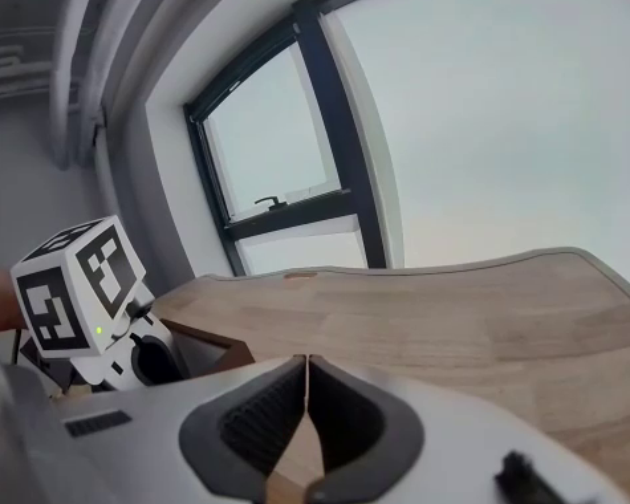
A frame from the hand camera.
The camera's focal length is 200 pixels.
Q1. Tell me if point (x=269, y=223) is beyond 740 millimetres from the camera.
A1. Yes.

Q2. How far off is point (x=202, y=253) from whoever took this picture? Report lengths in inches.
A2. 42.6 inches.

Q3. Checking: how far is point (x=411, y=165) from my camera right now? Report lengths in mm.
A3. 683 millimetres.

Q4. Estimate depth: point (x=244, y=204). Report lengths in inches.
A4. 45.2 inches.

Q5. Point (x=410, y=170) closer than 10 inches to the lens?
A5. No.

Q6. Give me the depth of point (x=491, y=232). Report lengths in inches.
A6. 24.2 inches.

